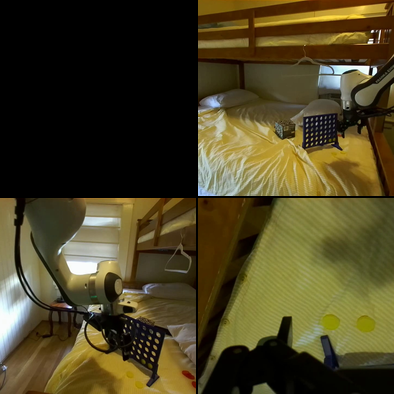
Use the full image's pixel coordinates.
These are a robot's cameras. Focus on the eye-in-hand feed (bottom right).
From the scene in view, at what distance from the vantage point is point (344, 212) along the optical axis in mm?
271

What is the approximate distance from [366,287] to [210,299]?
9.12 inches

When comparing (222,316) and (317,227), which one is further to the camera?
(222,316)

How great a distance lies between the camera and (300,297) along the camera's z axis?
1.160ft

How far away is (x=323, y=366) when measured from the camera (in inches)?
3.47

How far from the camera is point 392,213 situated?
0.253 metres

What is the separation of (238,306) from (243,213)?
0.725 ft

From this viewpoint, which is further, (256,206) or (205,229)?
(256,206)

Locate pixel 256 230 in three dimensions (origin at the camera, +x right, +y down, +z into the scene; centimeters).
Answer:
(-6.1, -10.1, 31.6)

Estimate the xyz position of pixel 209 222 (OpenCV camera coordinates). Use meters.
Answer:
(-0.093, -0.079, 0.224)

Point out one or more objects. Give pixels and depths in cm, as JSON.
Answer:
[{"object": "yellow circle", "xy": [330, 322], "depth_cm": 36.2}]

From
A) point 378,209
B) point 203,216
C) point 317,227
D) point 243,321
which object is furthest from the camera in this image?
point 243,321

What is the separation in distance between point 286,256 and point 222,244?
11.5cm

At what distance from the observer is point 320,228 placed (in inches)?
11.46

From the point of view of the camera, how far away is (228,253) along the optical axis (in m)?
0.240

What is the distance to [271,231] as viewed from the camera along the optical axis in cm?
31.4

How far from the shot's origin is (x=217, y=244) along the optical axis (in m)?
0.233

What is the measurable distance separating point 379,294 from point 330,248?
0.359ft
